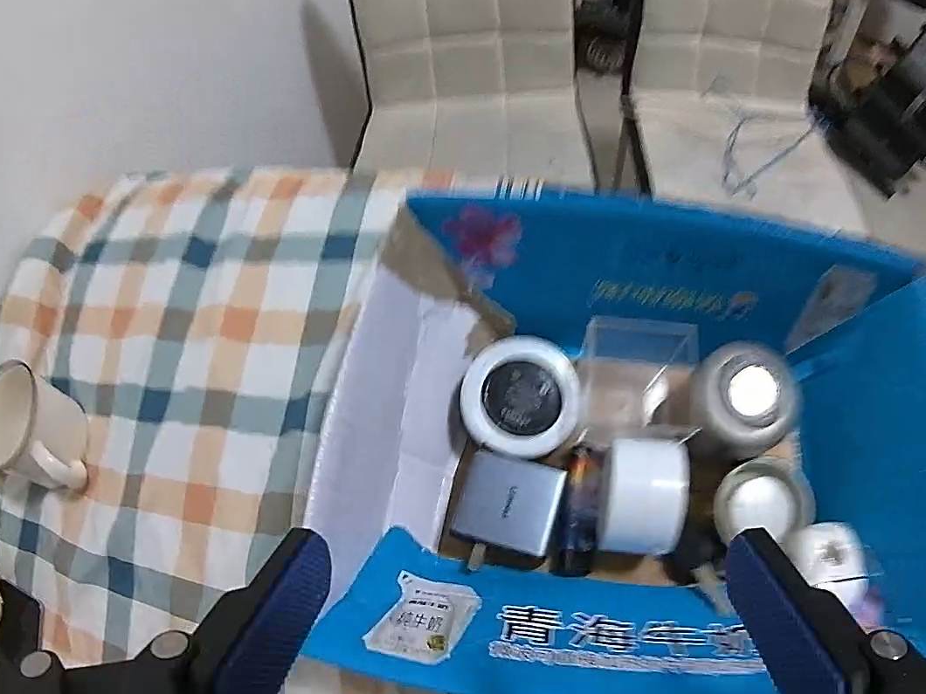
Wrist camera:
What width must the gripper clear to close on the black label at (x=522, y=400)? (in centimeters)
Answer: 4.7 centimeters.
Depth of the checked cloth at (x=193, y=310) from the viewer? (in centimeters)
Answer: 37.2 centimeters.
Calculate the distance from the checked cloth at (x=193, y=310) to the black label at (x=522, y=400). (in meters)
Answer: 0.284 meters.
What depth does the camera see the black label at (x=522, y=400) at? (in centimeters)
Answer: 31.0 centimeters.
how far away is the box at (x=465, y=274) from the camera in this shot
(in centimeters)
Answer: 31.8 centimeters.
